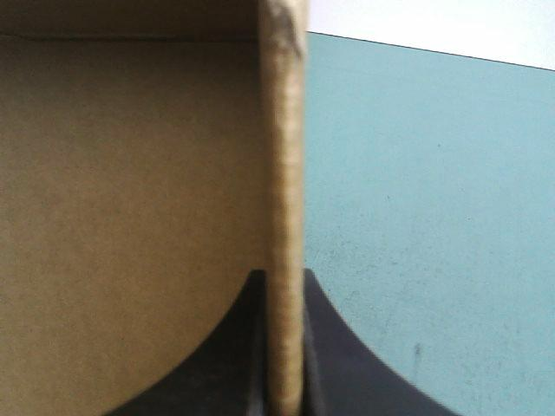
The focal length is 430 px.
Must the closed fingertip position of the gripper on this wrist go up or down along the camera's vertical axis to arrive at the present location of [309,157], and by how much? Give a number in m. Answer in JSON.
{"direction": "up", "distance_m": 0.066}

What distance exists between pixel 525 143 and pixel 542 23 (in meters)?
0.188

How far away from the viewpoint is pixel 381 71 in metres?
0.524

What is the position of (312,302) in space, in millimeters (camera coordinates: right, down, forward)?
(8, 27, 99)

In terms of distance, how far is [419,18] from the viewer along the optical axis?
549mm

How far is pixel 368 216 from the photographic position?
1.417ft

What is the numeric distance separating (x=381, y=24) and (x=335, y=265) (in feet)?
1.066

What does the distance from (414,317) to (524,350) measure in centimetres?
9.4

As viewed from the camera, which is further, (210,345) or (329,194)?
(329,194)

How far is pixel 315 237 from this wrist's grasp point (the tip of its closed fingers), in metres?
0.302

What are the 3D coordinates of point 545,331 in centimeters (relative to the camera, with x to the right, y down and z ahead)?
(23.7, 12.6, 37.9)

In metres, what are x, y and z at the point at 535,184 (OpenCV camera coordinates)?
(0.269, -0.004, 0.449)

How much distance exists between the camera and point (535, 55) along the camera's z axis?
52.9 centimetres

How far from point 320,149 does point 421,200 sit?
0.118 meters

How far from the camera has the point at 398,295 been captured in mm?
394

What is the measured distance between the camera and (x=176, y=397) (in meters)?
0.063

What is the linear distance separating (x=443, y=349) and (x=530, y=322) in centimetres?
8.4

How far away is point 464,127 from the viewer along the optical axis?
48.3cm

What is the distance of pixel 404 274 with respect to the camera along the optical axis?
403 millimetres

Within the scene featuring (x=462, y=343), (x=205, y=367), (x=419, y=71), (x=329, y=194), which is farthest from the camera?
(x=419, y=71)

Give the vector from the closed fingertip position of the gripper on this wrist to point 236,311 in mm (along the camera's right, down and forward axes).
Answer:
(-10, -5, -29)

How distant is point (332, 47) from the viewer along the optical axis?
21.40 inches

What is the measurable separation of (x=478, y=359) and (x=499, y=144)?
0.231 meters

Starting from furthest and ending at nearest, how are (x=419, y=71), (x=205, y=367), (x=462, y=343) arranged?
(x=419, y=71) > (x=462, y=343) > (x=205, y=367)

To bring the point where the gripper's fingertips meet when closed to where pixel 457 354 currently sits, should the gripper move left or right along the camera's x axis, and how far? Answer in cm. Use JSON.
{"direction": "right", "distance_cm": 15.4}

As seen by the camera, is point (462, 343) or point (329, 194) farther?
point (329, 194)

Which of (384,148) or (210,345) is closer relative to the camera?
(210,345)
